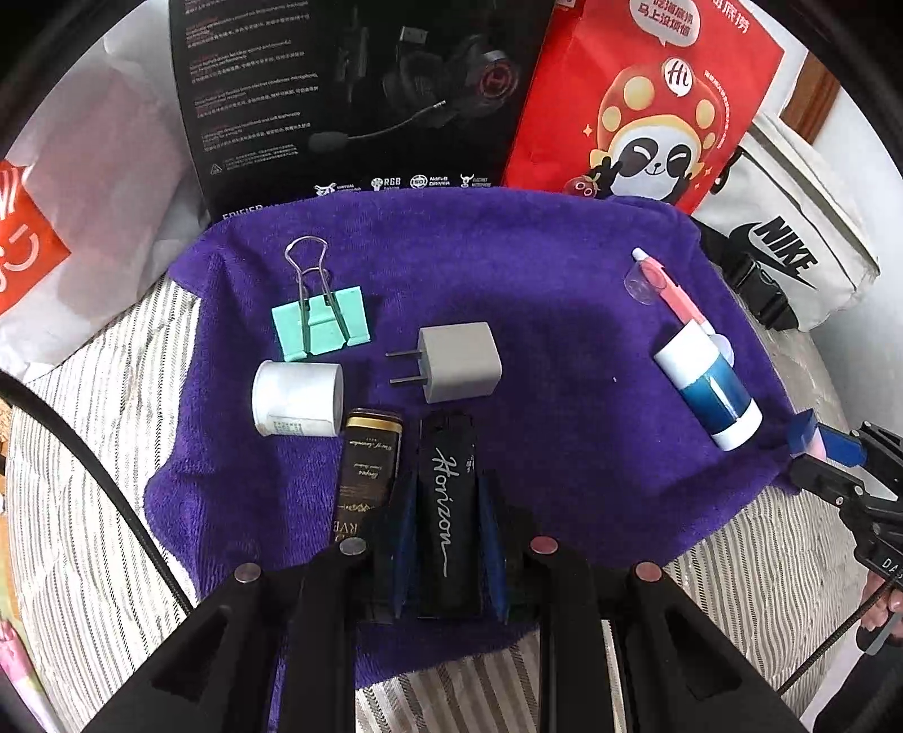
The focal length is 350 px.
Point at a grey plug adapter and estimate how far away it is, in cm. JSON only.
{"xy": [459, 362], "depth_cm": 13.2}
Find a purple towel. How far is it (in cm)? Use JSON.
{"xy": [564, 294], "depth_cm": 19.2}
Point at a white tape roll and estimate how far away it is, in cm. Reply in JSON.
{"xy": [297, 398], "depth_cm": 11.5}
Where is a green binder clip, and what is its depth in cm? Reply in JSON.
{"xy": [323, 323], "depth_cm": 14.4}
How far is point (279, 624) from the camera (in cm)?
6.3
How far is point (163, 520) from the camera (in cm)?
8.0
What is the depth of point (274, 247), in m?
0.152
